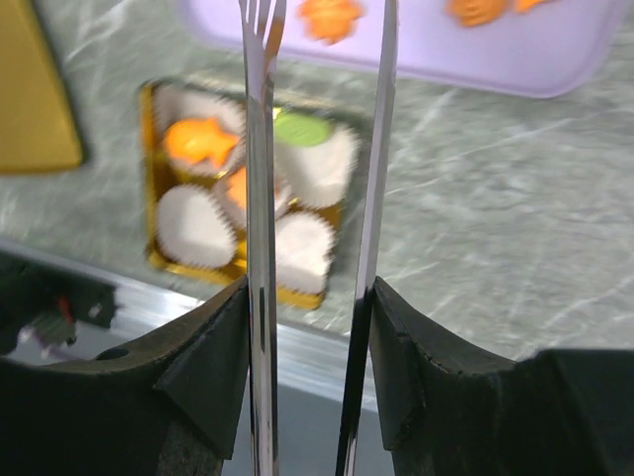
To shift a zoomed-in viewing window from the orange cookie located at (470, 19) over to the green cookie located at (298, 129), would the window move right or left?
Left.

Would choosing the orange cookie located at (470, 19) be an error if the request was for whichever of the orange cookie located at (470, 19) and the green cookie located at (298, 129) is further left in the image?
Yes.

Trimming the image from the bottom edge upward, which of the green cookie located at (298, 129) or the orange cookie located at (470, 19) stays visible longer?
The orange cookie.

